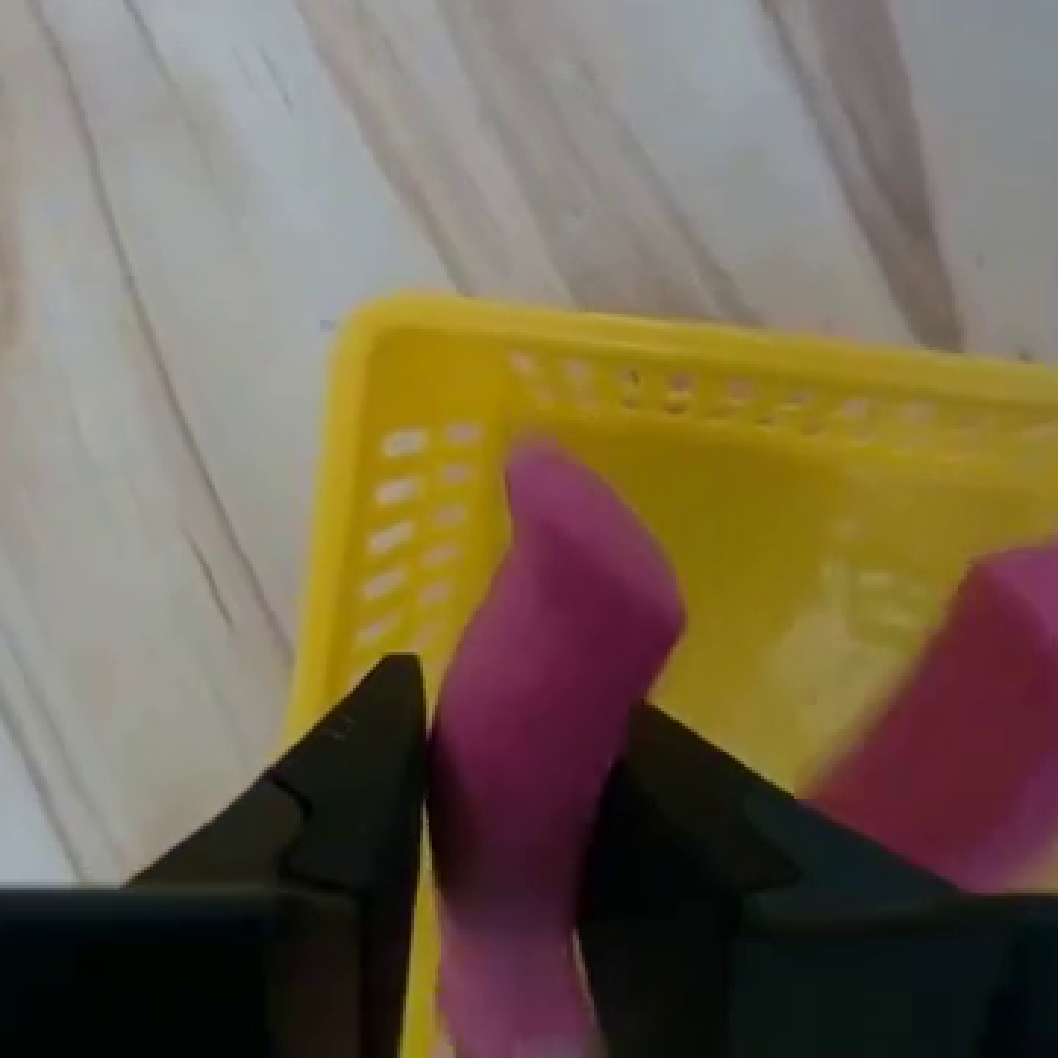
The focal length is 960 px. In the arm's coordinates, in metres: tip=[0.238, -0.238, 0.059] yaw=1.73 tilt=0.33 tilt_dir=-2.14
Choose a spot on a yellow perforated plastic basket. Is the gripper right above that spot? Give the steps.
Yellow perforated plastic basket: pixel (454, 501)
Going straight down, the gripper lands at: (487, 693)
Offset right in the image ≈ -0.015 m
Offset up in the image ≈ 0.016 m
Image right, in the arm's axes = (cos(yaw), sin(yaw)) = (cos(1.73), sin(1.73)) = (-0.159, 0.987)
Image up, in the arm's axes = (-sin(yaw), cos(yaw)) = (-0.987, -0.159)
Move = offset right · image right + offset up · image up = -0.015 · (-0.159, 0.987) + 0.016 · (-0.987, -0.159) = (-0.013, -0.017) m
New position = tip + move = (0.238, -0.238) + (-0.013, -0.017) = (0.225, -0.255) m
Distance to move = √((-0.013)² + (-0.017)²) = 0.021 m
Lined up (within 0.02 m)? 0.021 ≥ 0.02, so no
